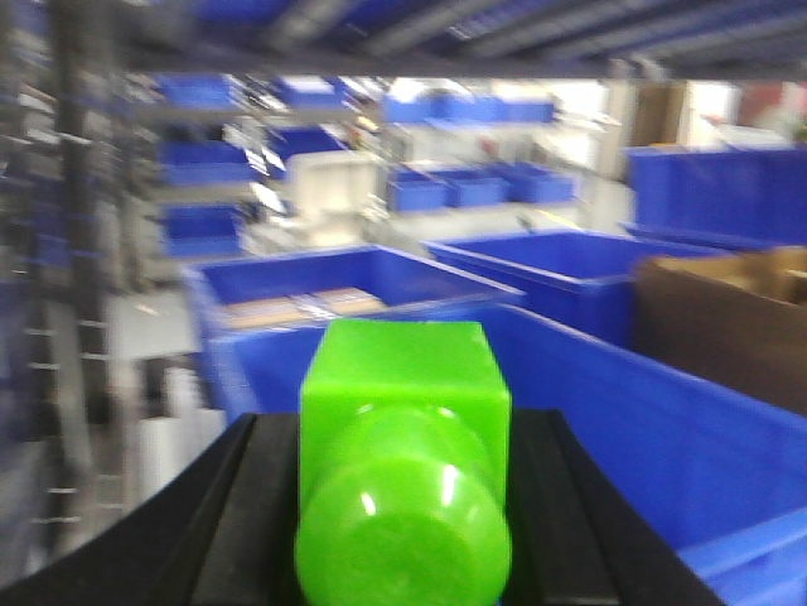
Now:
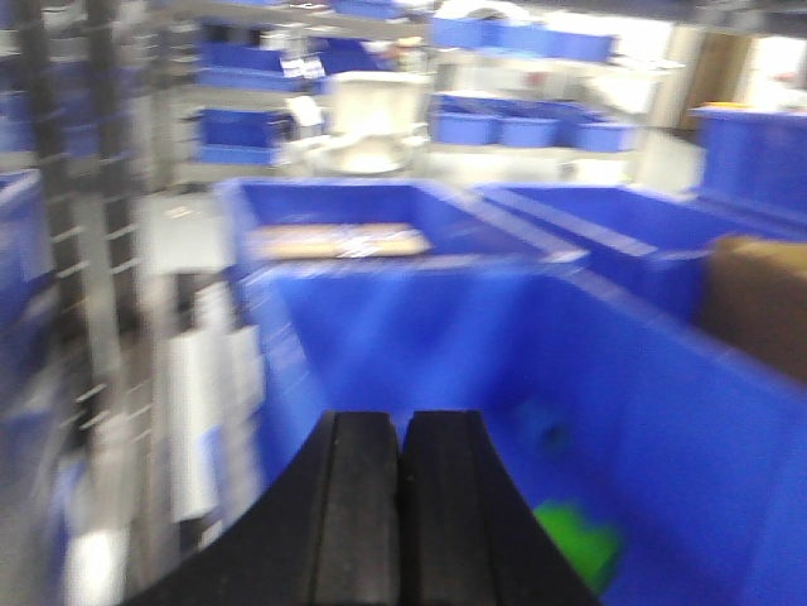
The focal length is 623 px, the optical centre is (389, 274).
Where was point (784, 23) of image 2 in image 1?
[691, 70]
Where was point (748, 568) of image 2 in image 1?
[687, 544]
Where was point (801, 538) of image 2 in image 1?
[722, 505]
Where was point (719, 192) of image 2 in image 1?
[651, 225]
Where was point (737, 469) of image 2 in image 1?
[662, 453]
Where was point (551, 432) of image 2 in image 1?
hidden
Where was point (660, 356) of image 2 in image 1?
[587, 365]
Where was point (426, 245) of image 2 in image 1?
[386, 302]
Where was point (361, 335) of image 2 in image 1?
hidden
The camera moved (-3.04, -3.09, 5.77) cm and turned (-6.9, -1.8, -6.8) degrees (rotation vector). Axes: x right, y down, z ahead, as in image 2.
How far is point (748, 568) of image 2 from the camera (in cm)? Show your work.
In image 1: (687, 544)
Lens distortion: small
Corrected for the turn = (687, 544) rotated by (6.9, 1.8, 6.8) degrees = (668, 495)
Disparity in x = 668 - 748 = -80 px
Pixels from centre = 668 - 389 = 279 px
Depth = (focal length · move right - pixels from centre · move ahead) / disparity = (623 · (-3.04) - 279 · 5.77) / (-80) = (-1893.92 - 1609.83) / (-80) = -3503.75 / (-80) = 43.8 cm
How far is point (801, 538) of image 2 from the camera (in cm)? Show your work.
In image 1: (722, 505)
Lens distortion: small
Corrected for the turn = (722, 505) rotated by (6.9, 1.8, 6.8) degrees = (709, 464)
Disparity in x = 709 - 801 = -92 px
Pixels from centre = 709 - 389 = 320 px
Depth = (focal length · move right - pixels from centre · move ahead) / disparity = (623 · (-3.04) - 320 · 5.77) / (-92) = (-1893.92 - 1846.4) / (-92) = -3740.32 / (-92) = 40.7 cm
